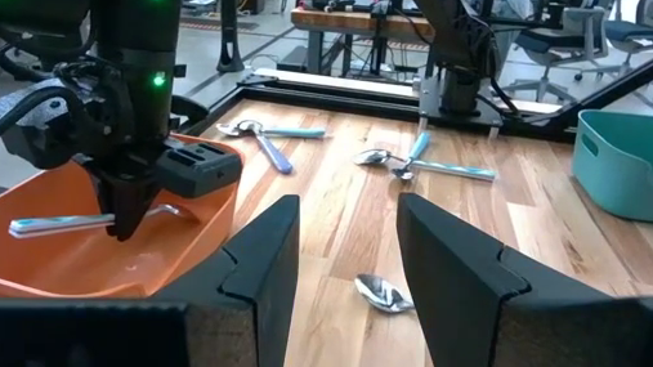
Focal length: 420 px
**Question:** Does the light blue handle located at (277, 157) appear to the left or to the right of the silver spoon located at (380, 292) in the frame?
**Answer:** left

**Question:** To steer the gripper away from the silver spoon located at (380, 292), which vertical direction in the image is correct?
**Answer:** up

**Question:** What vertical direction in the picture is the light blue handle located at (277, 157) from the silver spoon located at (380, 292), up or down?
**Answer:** up

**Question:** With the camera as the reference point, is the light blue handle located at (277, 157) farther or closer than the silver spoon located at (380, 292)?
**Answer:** farther

